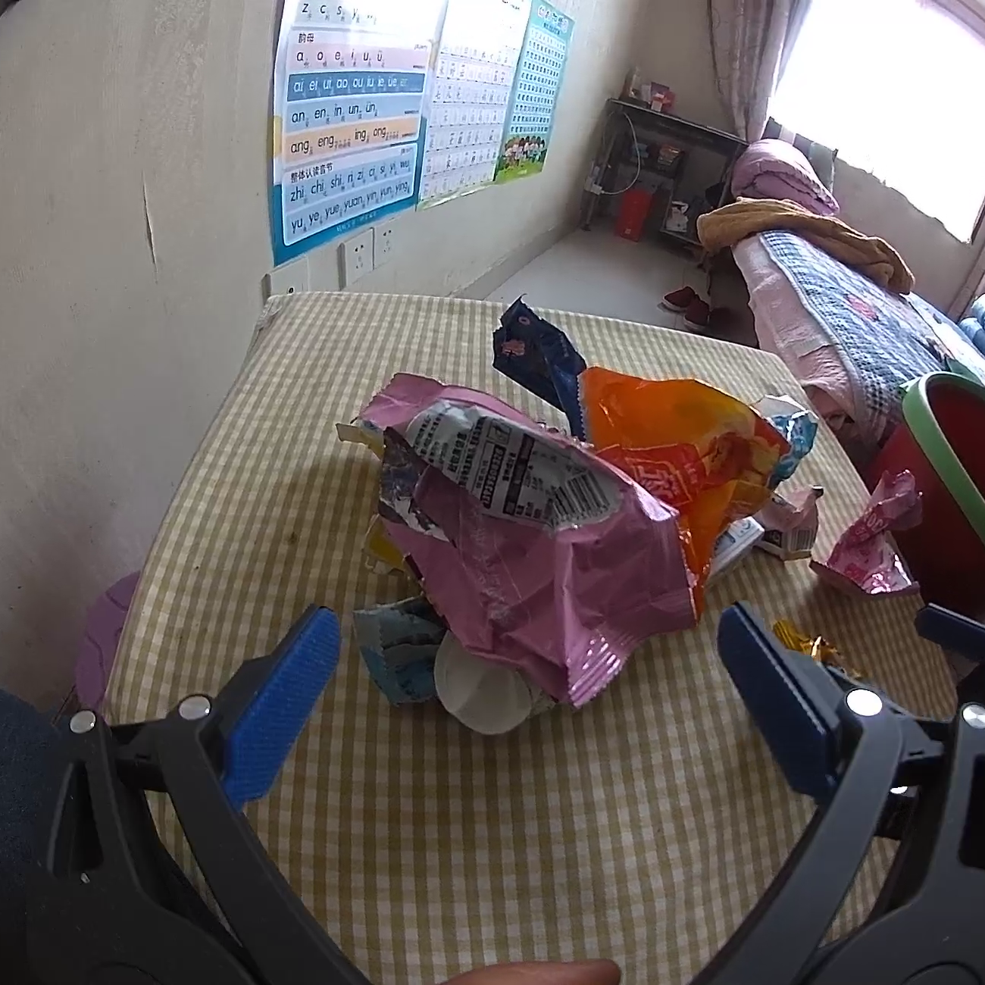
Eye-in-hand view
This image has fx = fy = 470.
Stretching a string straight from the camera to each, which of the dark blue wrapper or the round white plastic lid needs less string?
the round white plastic lid
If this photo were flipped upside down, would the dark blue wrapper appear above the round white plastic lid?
no
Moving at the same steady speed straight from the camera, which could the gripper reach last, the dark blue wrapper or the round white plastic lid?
the dark blue wrapper
